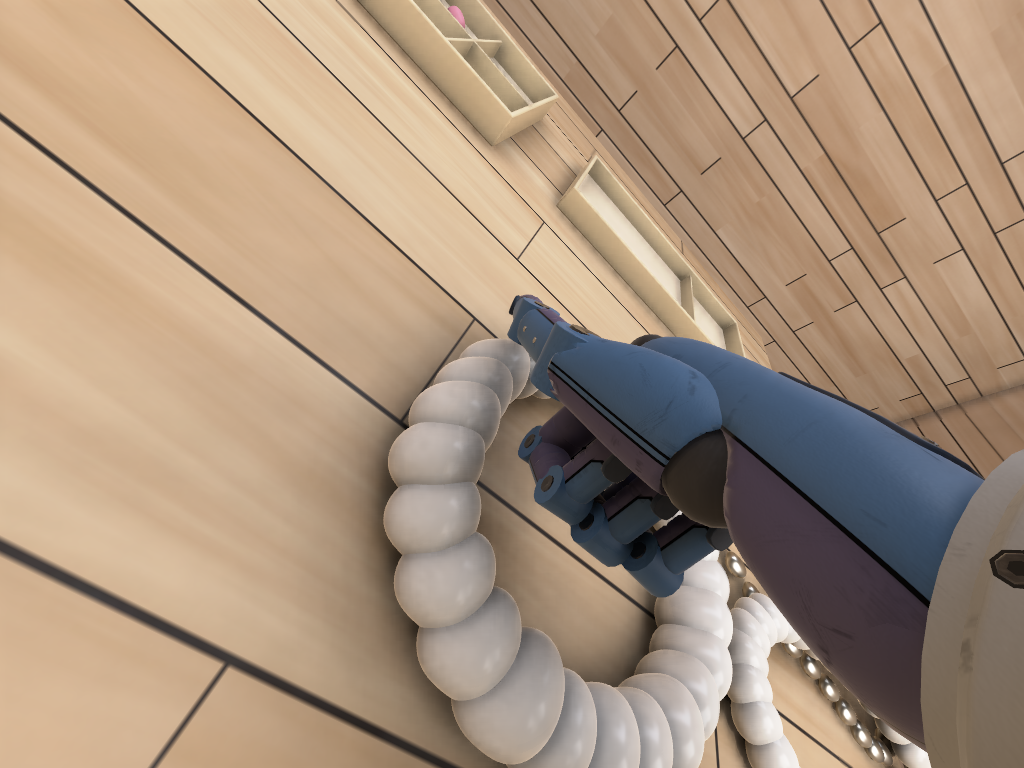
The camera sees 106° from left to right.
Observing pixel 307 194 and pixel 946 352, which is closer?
pixel 307 194

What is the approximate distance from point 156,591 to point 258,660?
3.2 cm

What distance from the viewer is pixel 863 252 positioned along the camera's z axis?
3.044 ft

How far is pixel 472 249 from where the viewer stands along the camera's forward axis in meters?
0.264

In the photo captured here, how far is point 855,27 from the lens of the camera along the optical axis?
2.342 ft

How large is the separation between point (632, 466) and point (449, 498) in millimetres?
65

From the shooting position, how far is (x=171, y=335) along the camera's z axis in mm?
128

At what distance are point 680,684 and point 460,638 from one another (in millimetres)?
111

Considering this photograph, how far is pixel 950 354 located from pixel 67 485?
1564mm

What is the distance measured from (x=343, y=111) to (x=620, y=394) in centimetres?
26.4

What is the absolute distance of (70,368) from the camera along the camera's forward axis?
108 millimetres

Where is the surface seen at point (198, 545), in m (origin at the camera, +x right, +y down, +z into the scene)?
(-0.088, 0.046, 0.109)

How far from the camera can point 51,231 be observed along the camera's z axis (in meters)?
0.120

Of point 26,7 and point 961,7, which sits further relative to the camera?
point 961,7

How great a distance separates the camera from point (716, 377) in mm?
91

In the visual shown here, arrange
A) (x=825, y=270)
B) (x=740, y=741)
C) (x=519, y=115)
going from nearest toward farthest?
(x=740, y=741) → (x=519, y=115) → (x=825, y=270)

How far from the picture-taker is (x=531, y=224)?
342 mm

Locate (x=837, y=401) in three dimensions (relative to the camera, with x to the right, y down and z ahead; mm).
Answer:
(64, 3, 76)

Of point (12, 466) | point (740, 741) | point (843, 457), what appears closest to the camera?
point (843, 457)

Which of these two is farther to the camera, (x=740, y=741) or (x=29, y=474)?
(x=740, y=741)

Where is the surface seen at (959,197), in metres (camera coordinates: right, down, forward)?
(0.950, -0.396, 0.817)

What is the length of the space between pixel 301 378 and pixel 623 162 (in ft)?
3.410

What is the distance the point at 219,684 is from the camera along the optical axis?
0.326 ft
